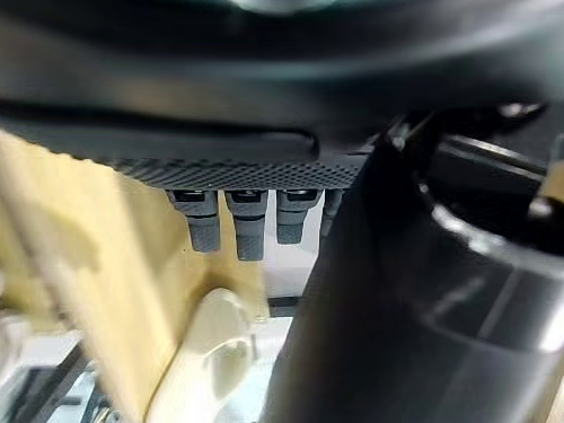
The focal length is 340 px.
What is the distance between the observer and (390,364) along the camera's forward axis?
0.203ft

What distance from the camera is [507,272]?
0.052m

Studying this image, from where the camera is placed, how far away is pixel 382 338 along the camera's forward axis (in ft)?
0.198

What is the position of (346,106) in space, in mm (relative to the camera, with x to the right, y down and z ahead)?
(11, -18, 59)

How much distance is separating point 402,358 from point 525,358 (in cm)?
2.0

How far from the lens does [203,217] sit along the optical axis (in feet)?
0.470

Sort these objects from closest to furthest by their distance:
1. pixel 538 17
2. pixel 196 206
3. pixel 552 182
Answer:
pixel 538 17, pixel 196 206, pixel 552 182

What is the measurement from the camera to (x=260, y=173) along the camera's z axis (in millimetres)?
84

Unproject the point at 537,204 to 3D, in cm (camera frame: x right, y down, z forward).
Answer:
(4.5, -0.1, 6.2)

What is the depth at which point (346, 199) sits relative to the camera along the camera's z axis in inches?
2.56

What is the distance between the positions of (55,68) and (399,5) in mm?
54

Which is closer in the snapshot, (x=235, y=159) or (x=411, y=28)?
(x=411, y=28)

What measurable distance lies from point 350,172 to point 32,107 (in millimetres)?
64

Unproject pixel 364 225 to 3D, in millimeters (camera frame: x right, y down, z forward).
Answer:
(15, 2, 61)

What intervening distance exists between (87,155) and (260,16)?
0.046m

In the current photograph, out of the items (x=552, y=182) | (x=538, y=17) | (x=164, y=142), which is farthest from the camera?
(x=552, y=182)

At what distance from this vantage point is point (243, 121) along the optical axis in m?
0.064

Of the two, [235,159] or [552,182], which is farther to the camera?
[552,182]

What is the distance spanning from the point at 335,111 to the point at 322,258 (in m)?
0.030

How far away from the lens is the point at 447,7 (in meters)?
0.049

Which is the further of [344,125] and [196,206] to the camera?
[196,206]

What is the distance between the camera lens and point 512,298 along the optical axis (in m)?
0.053
